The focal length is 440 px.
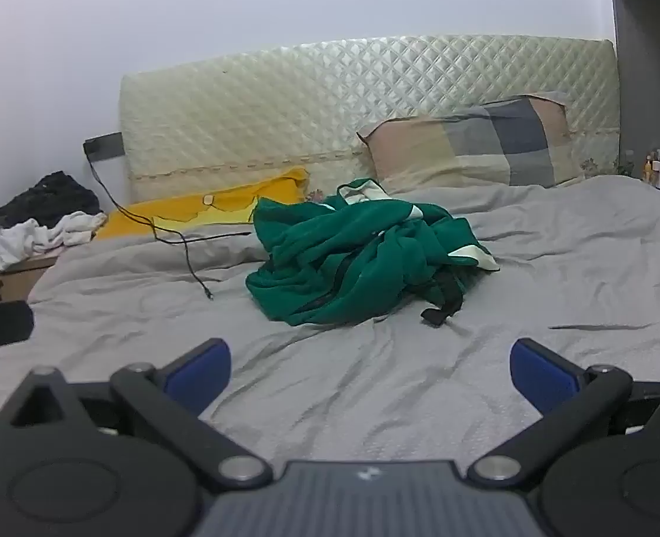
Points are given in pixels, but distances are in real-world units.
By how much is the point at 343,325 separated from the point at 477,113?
1.00 meters

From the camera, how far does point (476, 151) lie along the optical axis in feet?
4.25

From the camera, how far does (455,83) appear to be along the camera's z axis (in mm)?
1362

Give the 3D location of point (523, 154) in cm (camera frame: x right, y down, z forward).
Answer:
(64.0, -37.5, 130.6)

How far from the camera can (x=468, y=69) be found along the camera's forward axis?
1347mm

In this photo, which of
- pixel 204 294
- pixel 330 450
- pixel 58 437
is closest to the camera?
pixel 58 437

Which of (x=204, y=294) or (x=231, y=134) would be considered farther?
(x=231, y=134)

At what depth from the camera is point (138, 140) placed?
4.591 feet

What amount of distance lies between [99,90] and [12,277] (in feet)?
2.48

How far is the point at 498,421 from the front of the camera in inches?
17.29

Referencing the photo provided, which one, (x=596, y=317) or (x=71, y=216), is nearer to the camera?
(x=596, y=317)

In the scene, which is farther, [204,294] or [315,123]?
[315,123]

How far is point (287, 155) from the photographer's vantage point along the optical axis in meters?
1.44

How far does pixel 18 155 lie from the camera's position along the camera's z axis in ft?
4.61

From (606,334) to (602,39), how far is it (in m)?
1.42

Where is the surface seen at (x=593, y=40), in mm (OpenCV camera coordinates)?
(1028, -891, 1310)

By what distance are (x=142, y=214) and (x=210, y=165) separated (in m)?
0.29

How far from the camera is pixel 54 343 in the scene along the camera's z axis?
71.0cm

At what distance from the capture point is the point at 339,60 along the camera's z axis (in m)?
1.35

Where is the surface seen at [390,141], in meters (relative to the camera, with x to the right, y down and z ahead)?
(0.188, -0.397, 1.313)

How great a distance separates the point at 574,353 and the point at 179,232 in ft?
3.06

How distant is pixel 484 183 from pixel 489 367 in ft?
2.86

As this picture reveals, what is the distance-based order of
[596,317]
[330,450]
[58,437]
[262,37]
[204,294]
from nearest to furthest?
[58,437], [330,450], [596,317], [204,294], [262,37]
